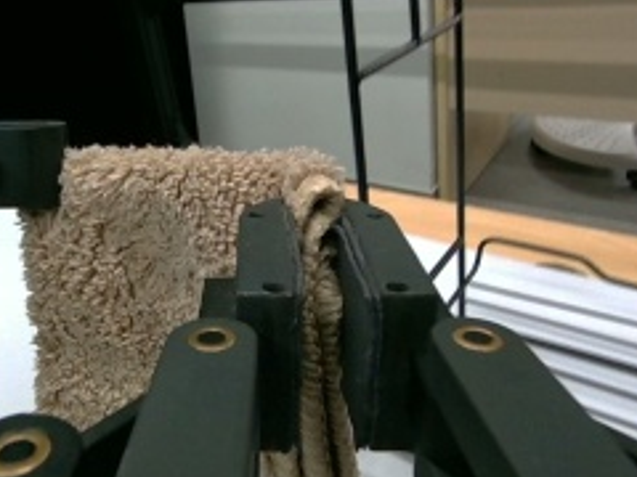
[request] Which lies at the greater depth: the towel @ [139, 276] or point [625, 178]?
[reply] Point [625, 178].
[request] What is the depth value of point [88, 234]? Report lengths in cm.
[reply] Approx. 15.8 centimeters.
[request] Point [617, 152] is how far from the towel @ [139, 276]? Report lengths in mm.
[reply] Approx. 1808 millimeters.
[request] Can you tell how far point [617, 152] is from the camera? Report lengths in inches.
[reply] Approx. 67.3 inches.
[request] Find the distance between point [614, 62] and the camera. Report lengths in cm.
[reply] Approx. 129.4 centimeters.
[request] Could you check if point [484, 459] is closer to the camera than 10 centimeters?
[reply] Yep.
